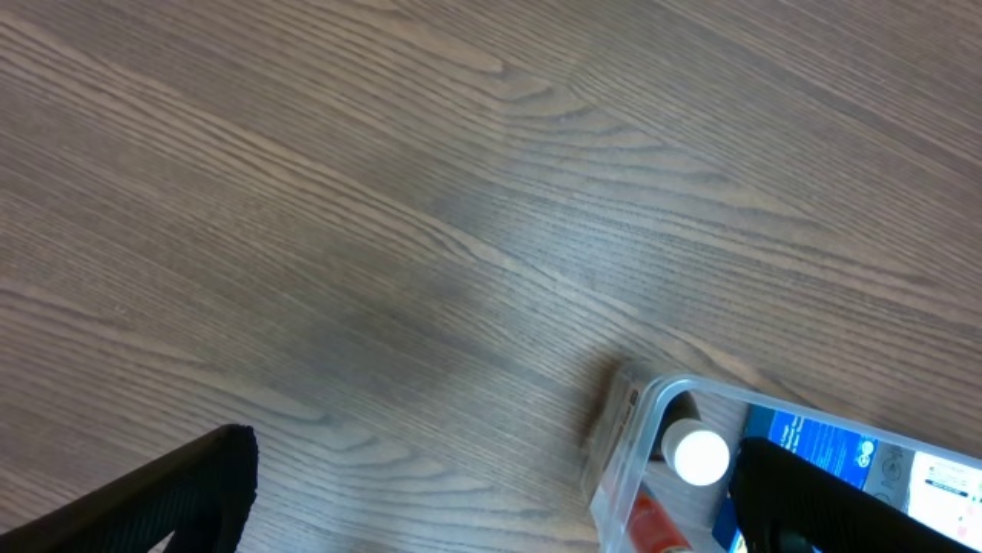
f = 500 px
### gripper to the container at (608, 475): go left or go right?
right

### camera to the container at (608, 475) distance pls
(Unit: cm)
30.0

